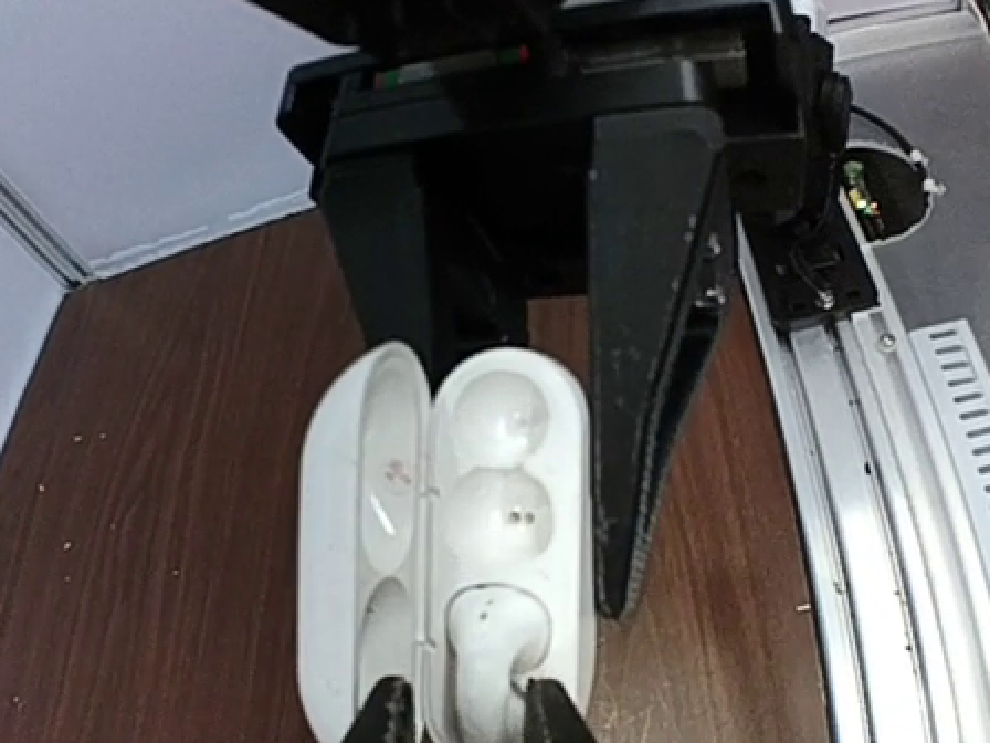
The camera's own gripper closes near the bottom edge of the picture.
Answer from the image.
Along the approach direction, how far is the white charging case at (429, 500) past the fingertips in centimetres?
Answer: 2.5 cm
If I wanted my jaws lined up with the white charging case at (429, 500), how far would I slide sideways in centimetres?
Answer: left by 0.6 cm
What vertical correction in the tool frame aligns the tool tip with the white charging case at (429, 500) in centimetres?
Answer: up by 1.9 cm
